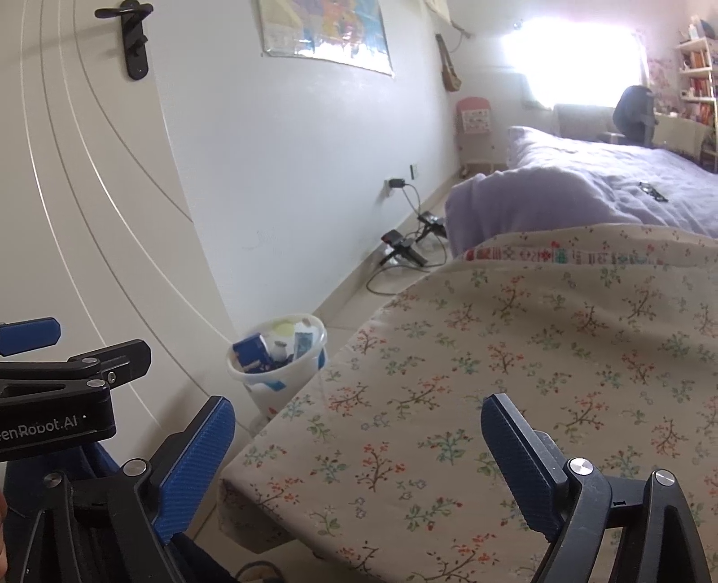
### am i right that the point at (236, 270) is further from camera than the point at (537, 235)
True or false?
true

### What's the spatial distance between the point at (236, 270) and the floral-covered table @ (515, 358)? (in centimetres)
The distance separating the point at (236, 270) and the floral-covered table @ (515, 358) is roughly 68.7 cm.

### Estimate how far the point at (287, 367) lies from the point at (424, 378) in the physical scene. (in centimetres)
Between the point at (424, 378) and the point at (287, 367), the distance is 22.1 cm.

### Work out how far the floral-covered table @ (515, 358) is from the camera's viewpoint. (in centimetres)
The floral-covered table @ (515, 358) has a depth from the camera of 38.6 cm.

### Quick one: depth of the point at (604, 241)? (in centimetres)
Judging by eye, the point at (604, 241) is 33.8 cm from the camera.

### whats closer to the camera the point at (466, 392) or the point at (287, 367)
Between the point at (287, 367) and the point at (466, 392), the nearer to the camera turns out to be the point at (466, 392).

